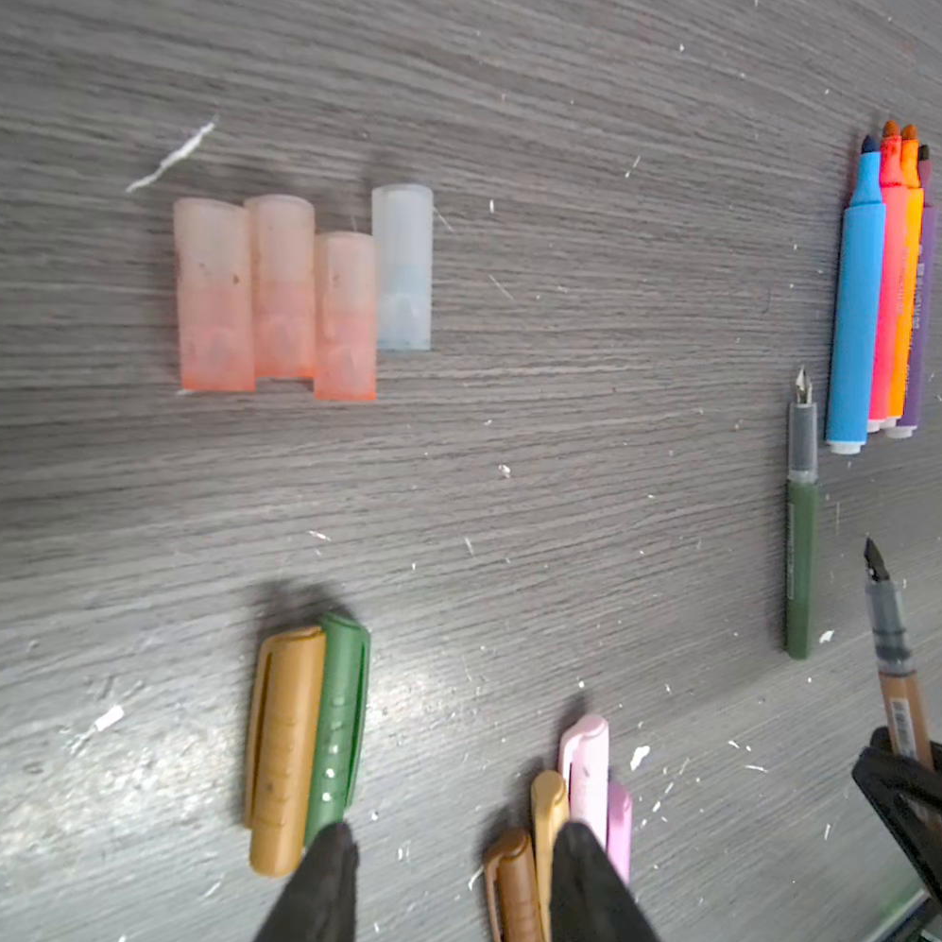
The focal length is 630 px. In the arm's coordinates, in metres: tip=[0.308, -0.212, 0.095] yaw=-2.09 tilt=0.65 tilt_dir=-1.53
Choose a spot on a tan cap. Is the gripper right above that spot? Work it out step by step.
Tan cap: at (285, 746)
Spot straight below the gripper: (287, 696)
Error right in the image ≈ -0.001 m
Error up in the image ≈ -0.012 m
Image right, in the arm's axes = (cos(yaw), sin(yaw)) = (cos(-2.09), sin(-2.09)) = (-0.496, -0.868)
Image up, in the arm's axes = (-sin(yaw), cos(yaw)) = (0.868, -0.496)
Move = error right · image right + error up · image up = -0.001 · (-0.496, -0.868) + (-0.012) · (0.868, -0.496) = (-0.010, 0.007) m
Goal = tip + move = (0.308, -0.212) + (-0.010, 0.007) = (0.298, -0.205) m
Distance to move = √((-0.010)² + 0.007²) = 0.012 m
Lined up (within 0.02 m)? 0.012 < 0.02, so yes
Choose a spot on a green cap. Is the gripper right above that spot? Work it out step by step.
Green cap: at (339, 727)
Spot straight below the gripper: (287, 696)
Error right in the image ≈ 0.014 m
Error up in the image ≈ -0.013 m
Image right, in the arm's axes = (cos(yaw), sin(yaw)) = (cos(-2.09), sin(-2.09)) = (-0.496, -0.868)
Image up, in the arm's axes = (-sin(yaw), cos(yaw)) = (0.868, -0.496)
Move = error right · image right + error up · image up = 0.014 · (-0.496, -0.868) + (-0.013) · (0.868, -0.496) = (-0.018, -0.006) m
Goal = tip + move = (0.308, -0.212) + (-0.018, -0.006) = (0.290, -0.218) m
Distance to move = √((-0.018)² + (-0.006)²) = 0.019 m
Lined up (within 0.02 m)? 0.019 < 0.02, so yes
